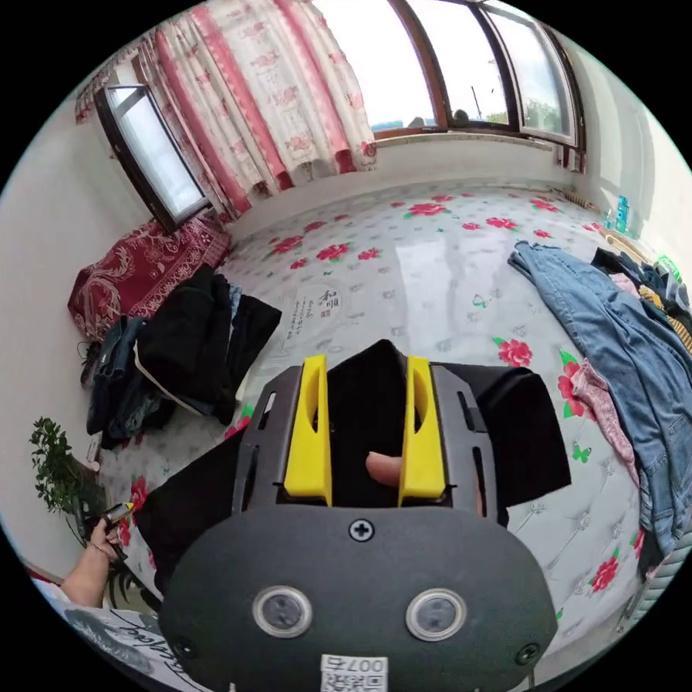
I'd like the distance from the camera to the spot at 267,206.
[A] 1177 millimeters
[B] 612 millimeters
A
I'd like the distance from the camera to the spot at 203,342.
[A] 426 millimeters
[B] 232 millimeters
A
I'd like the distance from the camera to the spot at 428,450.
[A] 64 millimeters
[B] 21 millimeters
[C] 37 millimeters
A
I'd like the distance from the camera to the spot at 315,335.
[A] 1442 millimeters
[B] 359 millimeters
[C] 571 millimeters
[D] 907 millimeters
C
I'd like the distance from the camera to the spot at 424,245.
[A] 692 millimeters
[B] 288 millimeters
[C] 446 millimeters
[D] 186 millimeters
A
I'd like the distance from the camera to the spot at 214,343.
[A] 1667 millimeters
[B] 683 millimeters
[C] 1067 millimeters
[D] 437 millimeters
D
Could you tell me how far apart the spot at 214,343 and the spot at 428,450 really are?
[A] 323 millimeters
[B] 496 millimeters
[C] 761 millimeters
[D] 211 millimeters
B
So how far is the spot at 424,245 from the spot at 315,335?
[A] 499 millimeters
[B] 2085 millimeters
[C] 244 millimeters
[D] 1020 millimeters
A
